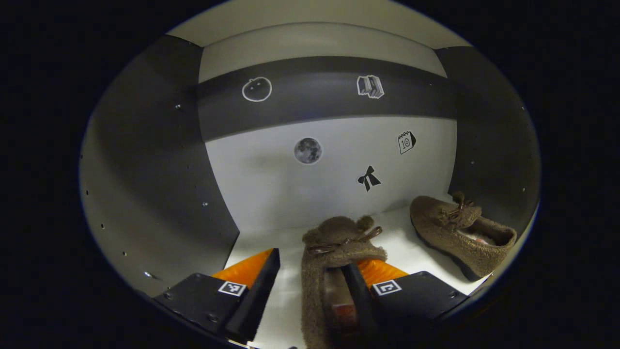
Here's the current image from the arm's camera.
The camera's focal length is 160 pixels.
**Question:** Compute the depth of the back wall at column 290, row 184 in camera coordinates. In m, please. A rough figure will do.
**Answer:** 0.24 m

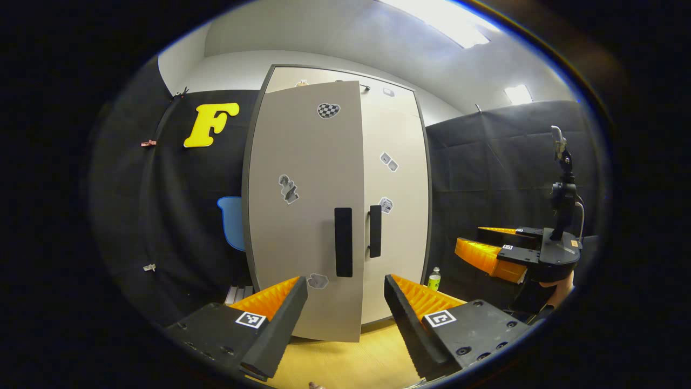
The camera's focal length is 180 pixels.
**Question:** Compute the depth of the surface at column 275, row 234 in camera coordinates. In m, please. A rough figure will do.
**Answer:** 0.34 m

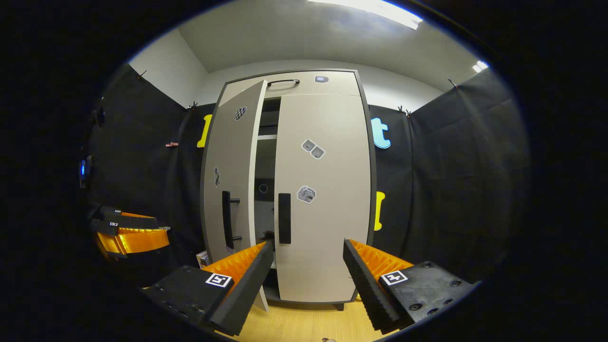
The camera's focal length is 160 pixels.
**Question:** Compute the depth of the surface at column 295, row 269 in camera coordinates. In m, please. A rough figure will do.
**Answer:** 0.36 m

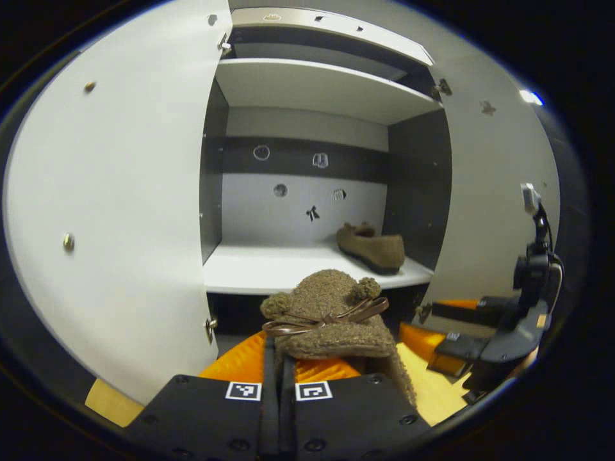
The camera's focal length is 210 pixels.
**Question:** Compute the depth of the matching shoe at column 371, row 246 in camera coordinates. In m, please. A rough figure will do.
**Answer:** 0.40 m

